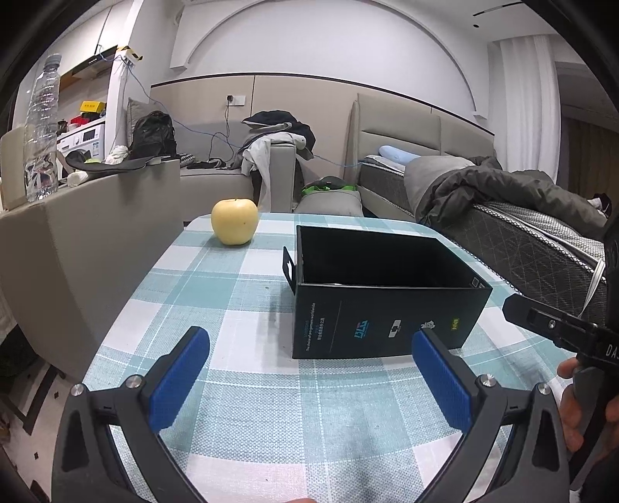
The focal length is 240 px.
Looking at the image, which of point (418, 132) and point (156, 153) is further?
point (418, 132)

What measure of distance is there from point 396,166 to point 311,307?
1438 mm

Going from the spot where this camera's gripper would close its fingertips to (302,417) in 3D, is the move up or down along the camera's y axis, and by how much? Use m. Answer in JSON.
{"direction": "down", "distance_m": 0.067}

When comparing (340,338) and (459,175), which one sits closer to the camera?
(340,338)

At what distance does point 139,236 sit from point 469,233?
0.944 metres

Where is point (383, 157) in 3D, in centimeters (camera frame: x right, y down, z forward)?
(56.3, -81.1, 161.9)

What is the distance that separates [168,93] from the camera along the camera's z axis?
141.6 centimetres

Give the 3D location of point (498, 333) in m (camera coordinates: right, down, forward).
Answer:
(0.233, 0.085, 0.215)

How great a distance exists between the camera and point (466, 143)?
1844mm

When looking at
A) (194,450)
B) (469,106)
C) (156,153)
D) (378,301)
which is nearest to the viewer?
(194,450)

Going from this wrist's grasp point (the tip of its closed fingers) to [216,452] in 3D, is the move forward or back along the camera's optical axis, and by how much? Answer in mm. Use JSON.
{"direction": "back", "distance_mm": 28}

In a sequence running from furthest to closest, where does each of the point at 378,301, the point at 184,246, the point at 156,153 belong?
1. the point at 156,153
2. the point at 184,246
3. the point at 378,301

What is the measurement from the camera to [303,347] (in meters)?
0.176

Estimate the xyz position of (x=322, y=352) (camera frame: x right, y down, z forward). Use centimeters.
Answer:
(1.0, 7.0, 18.0)

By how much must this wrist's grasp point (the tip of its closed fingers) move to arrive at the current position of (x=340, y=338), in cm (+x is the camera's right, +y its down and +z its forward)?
(2.4, 2.2, 4.4)

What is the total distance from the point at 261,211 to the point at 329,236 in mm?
1123

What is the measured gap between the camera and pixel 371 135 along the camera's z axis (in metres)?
1.724

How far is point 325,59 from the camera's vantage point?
4.909 ft

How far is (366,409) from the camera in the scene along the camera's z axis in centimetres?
14.3

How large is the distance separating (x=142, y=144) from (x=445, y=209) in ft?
5.527

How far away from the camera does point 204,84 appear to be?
1.460 metres

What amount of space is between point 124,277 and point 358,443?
0.359 m

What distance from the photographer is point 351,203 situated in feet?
5.008

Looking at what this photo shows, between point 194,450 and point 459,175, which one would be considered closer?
point 194,450

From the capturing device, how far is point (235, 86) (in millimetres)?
1524

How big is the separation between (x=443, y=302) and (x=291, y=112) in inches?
79.86

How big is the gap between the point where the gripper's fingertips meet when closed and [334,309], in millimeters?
34
